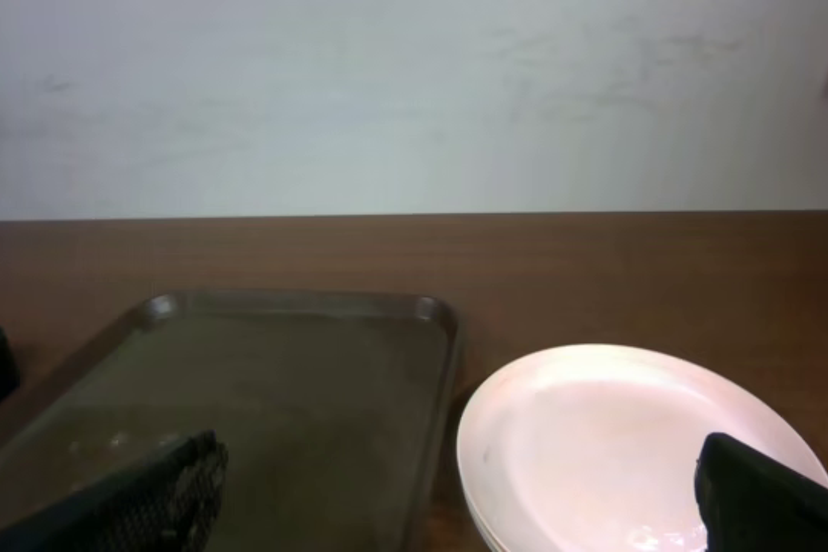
Question: How close are the fingertips to the tray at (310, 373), distance-wise in cm? Round it. Return JSON.
Answer: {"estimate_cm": 30}

